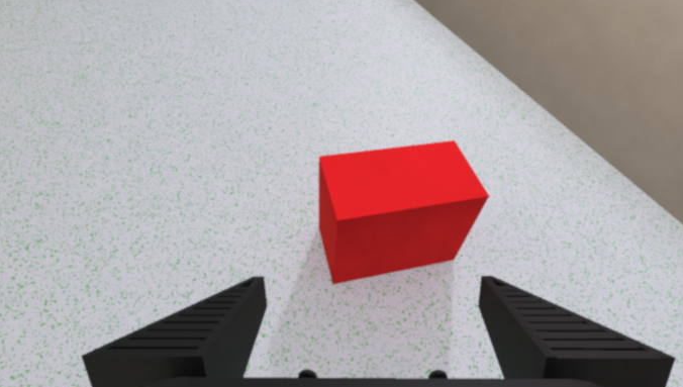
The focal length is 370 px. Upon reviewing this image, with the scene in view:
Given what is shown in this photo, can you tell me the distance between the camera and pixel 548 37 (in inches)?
25.47

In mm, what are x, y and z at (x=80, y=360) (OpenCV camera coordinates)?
(-133, 86, 194)

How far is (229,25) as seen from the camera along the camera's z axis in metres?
0.435

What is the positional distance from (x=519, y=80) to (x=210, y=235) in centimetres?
69.7

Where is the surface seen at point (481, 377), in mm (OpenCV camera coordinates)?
(77, 101, 195)

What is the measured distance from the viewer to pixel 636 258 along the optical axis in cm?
25.1

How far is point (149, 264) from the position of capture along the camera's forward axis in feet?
0.760

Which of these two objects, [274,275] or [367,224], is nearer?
[367,224]

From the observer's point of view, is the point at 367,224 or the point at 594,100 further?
the point at 594,100

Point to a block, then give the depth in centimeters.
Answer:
(395, 208), 18.5 centimeters

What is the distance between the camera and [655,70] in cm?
50.6

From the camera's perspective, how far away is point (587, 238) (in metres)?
0.261

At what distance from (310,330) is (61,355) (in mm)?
127

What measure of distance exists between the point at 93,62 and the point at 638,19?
2.226 feet

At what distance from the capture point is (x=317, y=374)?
7.60 inches

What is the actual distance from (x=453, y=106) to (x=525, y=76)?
17.88 inches

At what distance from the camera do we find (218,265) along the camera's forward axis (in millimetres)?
233
